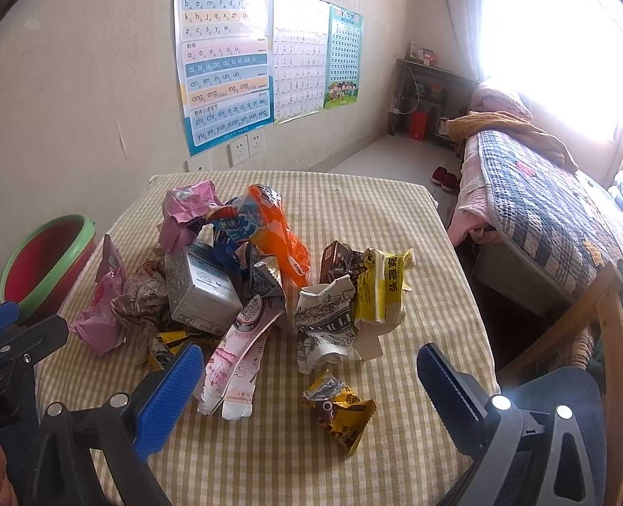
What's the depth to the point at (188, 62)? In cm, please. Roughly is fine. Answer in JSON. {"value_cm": 53}
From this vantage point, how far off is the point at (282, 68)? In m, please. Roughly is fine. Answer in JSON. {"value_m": 0.83}
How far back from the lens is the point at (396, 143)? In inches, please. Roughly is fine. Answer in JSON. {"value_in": 78}
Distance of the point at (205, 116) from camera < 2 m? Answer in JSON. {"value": true}
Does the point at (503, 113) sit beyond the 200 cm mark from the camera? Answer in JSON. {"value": false}
